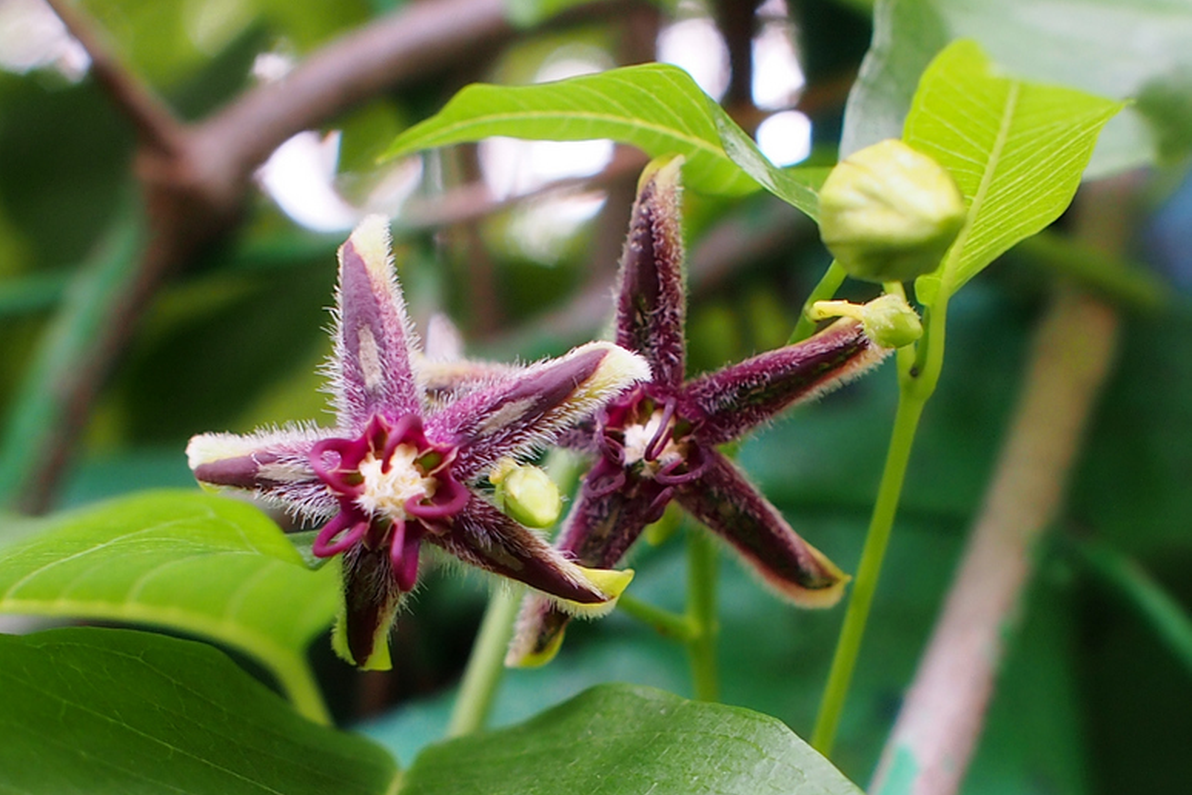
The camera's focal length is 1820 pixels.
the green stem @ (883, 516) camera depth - 104mm.
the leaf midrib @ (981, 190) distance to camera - 97mm.
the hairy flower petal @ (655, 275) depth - 102mm.
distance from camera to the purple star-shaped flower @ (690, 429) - 102mm.
